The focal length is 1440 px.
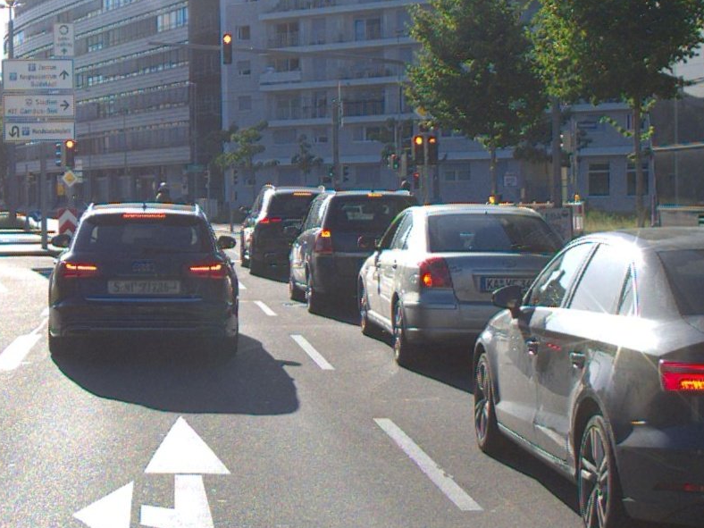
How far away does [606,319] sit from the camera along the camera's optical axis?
7.16 metres

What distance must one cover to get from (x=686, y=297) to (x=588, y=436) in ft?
3.19

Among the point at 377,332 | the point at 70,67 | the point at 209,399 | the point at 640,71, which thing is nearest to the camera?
the point at 209,399

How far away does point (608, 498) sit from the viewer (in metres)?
6.70

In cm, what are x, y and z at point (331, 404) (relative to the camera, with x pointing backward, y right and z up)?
(-1069, -15, -98)

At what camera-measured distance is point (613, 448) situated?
21.8ft

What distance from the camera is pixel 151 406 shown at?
10.4 m

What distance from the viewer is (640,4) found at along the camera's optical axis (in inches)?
893

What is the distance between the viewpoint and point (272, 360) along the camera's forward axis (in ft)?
44.1

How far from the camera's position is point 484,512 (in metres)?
7.25

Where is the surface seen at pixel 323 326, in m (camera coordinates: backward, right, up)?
(-16.62, -0.33, -0.69)

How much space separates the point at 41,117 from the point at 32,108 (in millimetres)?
342

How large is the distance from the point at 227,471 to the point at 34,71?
32.3 meters

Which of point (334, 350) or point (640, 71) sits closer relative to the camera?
point (334, 350)

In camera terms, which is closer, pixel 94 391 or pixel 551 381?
pixel 551 381

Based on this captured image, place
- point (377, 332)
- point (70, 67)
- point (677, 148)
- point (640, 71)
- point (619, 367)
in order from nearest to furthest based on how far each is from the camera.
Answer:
point (619, 367)
point (377, 332)
point (640, 71)
point (677, 148)
point (70, 67)

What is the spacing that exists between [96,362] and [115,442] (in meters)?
4.33

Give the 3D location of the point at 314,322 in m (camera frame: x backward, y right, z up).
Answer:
(-17.12, -0.44, -0.66)

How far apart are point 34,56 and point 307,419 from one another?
30.6 metres

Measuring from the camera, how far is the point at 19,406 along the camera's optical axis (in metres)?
10.1

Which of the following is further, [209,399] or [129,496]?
[209,399]

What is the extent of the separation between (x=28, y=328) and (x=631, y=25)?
10718 millimetres

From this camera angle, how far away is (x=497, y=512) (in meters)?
7.22
